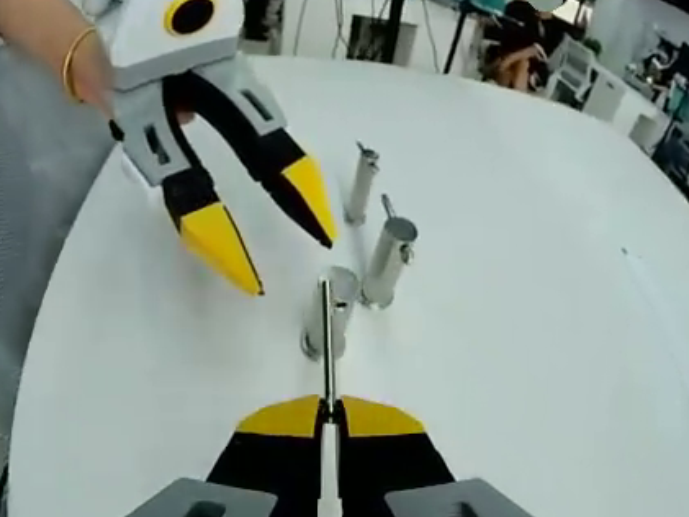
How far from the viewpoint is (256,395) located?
175 mm

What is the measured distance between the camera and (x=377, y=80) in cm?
50.8

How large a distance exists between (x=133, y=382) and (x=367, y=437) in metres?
0.149

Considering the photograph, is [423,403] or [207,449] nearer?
[207,449]

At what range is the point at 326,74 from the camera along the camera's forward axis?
493 mm

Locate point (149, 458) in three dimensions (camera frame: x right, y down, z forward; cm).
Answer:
(-9.8, 10.6, 13.7)

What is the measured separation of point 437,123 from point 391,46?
554mm

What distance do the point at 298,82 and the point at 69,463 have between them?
50.8cm

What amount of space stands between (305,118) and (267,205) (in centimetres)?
16.1

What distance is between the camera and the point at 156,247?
0.226 m

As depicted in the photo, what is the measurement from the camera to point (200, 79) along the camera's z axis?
0.531 feet

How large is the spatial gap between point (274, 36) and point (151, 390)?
144.88 inches

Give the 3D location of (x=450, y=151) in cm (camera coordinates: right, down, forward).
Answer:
(12.8, -12.6, 38.7)

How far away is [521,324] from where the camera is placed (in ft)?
0.776

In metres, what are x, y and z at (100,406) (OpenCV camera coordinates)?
(-0.134, 0.086, 0.146)

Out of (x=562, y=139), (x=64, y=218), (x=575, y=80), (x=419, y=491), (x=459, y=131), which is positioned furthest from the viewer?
(x=575, y=80)

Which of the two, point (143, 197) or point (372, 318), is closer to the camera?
point (372, 318)

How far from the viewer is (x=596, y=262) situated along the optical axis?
305mm

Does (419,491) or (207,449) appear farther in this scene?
(207,449)

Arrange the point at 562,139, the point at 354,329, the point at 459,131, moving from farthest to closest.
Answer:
the point at 562,139
the point at 459,131
the point at 354,329

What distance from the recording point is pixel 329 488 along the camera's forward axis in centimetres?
14.8

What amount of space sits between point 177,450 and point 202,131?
1.028ft

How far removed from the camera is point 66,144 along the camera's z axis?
24.7cm
